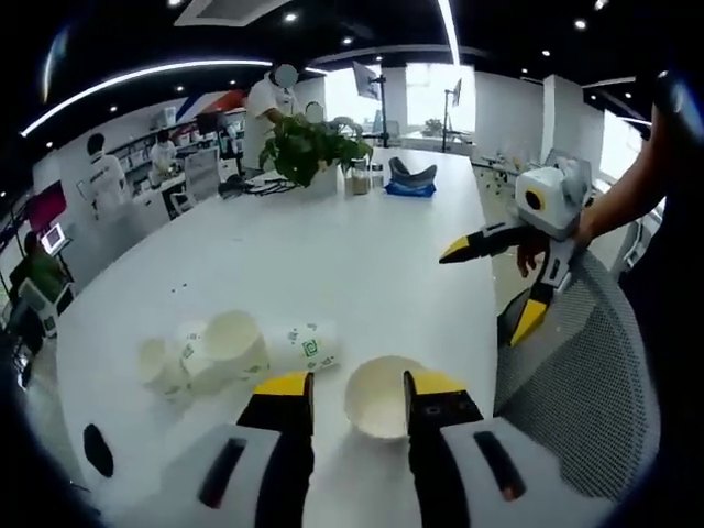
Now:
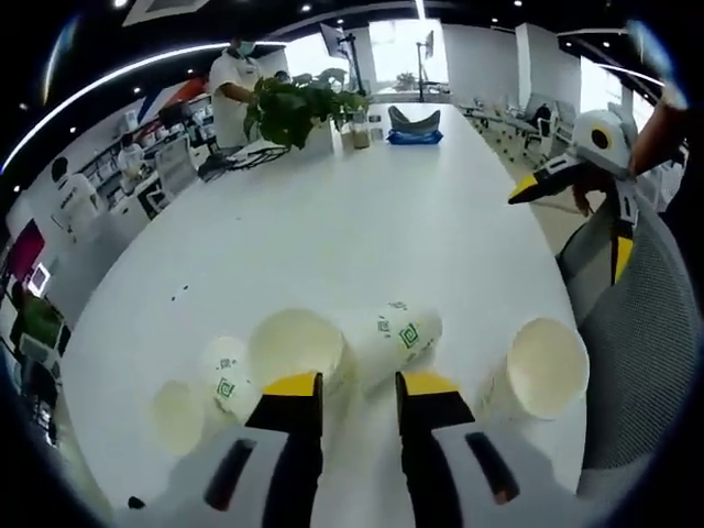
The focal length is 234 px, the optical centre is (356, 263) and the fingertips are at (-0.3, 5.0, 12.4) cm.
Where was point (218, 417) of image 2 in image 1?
[178, 371]
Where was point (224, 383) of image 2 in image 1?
[188, 348]
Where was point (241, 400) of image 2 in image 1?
[194, 361]
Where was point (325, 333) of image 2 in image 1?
[249, 331]
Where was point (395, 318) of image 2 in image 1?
[303, 333]
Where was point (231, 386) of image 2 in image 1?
[191, 351]
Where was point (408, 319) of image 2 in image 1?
[313, 336]
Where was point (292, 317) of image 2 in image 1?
[236, 316]
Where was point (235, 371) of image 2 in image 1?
[197, 342]
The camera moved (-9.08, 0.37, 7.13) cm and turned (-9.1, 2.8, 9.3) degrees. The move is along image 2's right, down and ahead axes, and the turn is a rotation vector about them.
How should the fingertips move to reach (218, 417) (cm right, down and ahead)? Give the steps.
In image 1: (178, 371)
Lens distortion: too large to triangulate
Depth ~ 13.7 cm
Right of the camera ~ -11.5 cm
Down from the camera ~ 12.8 cm
From the fingertips = (right, down, depth) - fingertips = (-11.5, 12.8, 13.7) - (-0.3, 5.0, 12.4) = (-11.2, 7.8, 1.3) cm
Would closing now pinch that exact spot? no
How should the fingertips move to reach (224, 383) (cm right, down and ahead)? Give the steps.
In image 1: (188, 348)
Lens distortion: too large to triangulate
Depth ~ 15.3 cm
Right of the camera ~ -11.0 cm
Down from the camera ~ 10.0 cm
From the fingertips = (right, down, depth) - fingertips = (-11.0, 10.0, 15.3) - (-0.3, 5.0, 12.4) = (-10.7, 5.0, 2.9) cm
Would closing now pinch that exact spot? no
